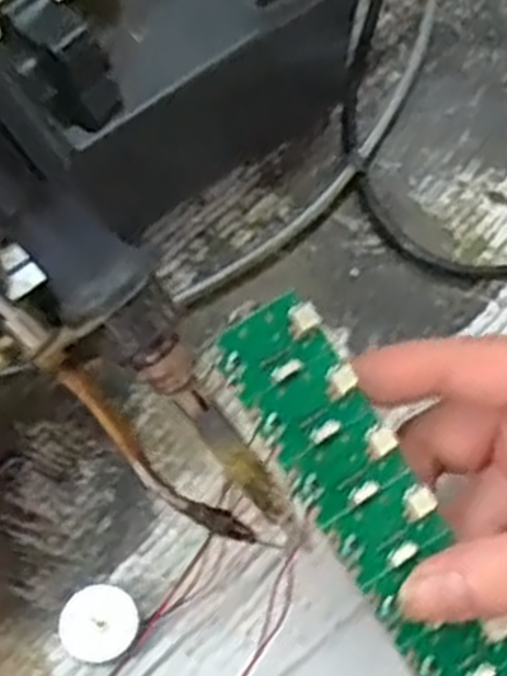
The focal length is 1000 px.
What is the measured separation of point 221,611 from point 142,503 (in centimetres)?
4.4

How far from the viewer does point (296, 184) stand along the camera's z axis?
1.212 feet

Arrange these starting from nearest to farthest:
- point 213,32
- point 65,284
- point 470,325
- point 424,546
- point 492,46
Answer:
1. point 65,284
2. point 424,546
3. point 213,32
4. point 470,325
5. point 492,46

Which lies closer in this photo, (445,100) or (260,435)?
(260,435)

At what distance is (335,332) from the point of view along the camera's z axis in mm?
351

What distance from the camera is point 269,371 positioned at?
0.276 meters

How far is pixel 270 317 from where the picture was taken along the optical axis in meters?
0.278

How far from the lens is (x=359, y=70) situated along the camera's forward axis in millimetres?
386

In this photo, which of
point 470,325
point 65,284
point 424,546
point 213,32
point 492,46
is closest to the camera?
point 65,284

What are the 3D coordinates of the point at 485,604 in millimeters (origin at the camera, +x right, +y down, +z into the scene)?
(60, 69, 255)

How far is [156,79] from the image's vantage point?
32.0 cm

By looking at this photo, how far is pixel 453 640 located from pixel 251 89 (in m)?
0.205

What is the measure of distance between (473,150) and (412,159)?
22 millimetres

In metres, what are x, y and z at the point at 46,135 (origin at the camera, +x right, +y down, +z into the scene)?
(-0.042, -0.040, 0.205)

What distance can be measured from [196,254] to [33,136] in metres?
0.156

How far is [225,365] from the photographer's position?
275mm

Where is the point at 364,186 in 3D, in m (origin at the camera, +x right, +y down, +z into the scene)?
(0.039, -0.054, 0.366)

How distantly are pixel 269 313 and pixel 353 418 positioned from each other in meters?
0.037

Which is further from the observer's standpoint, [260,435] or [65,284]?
[260,435]

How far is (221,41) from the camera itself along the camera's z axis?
320 mm

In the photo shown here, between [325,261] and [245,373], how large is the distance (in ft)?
0.318

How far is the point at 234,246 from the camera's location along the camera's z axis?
360mm

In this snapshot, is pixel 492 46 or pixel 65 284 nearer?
pixel 65 284
